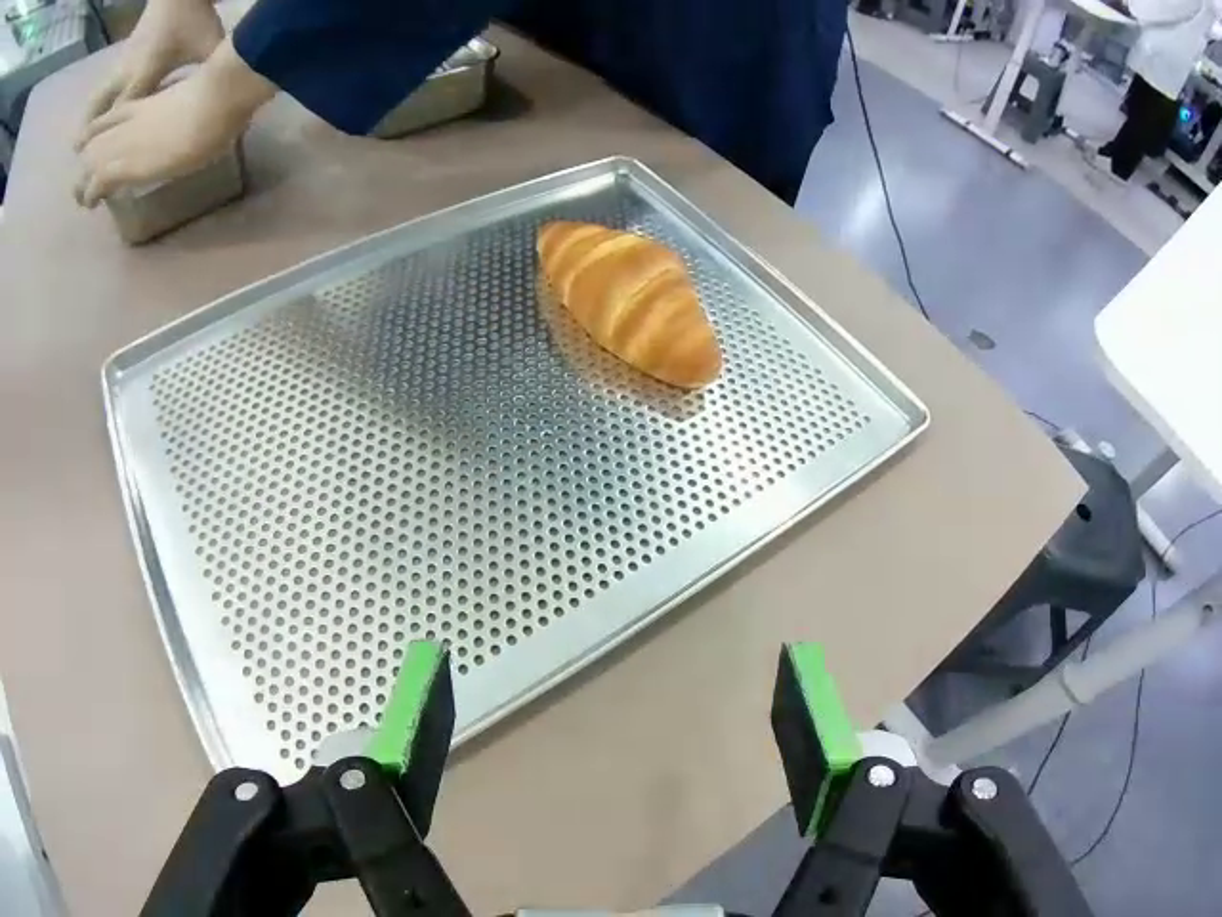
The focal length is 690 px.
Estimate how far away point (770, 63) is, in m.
0.509
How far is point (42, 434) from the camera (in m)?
0.322
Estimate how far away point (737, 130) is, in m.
0.572
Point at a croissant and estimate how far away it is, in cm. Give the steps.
Pixel: (631, 297)
Edges: (592, 341), (673, 252)
Span in pixels = √((673 − 592)² + (341 − 252)²) = 120 px
True span ≈ 6.7 cm
Distance = focal length × true span ÷ span in pixels = 690 × 6.7 ÷ 120 = 38.5 cm
